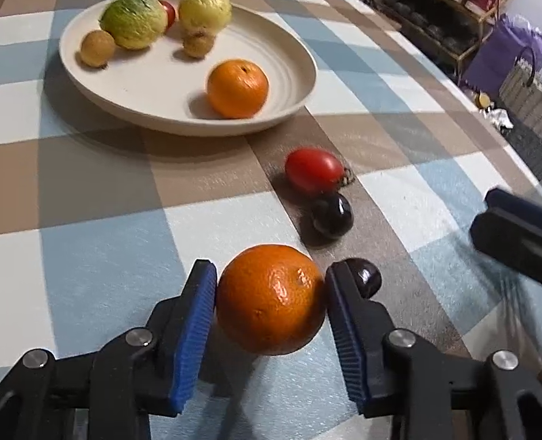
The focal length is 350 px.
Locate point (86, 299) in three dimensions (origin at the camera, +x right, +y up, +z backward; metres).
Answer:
(-0.080, -0.037, -0.137)

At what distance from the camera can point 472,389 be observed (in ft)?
0.215

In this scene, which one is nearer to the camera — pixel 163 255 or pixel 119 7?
pixel 163 255

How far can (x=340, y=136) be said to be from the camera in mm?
262

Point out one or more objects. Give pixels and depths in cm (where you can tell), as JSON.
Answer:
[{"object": "orange", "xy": [271, 299], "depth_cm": 11.5}, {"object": "cream plate", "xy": [142, 106]}]

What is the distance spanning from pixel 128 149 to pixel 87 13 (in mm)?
140

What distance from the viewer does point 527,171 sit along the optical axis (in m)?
0.353

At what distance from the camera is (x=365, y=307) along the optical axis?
0.313 feet

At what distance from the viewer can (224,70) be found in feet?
0.679

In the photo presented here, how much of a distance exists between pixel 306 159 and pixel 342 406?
132 mm

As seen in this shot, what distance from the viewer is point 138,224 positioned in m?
0.167

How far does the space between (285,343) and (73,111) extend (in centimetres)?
18.9

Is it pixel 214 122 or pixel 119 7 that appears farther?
pixel 119 7

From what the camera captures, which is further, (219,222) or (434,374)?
(219,222)

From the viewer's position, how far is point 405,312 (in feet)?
0.604

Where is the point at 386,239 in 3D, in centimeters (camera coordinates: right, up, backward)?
(7.2, -1.3, -21.2)

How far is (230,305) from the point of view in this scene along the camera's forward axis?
0.117 metres
